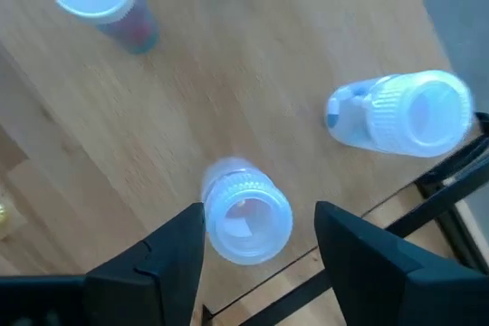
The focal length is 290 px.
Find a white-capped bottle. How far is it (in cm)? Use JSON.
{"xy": [397, 113], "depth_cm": 10.9}
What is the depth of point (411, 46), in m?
0.164
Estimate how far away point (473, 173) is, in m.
0.143
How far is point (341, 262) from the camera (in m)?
0.085
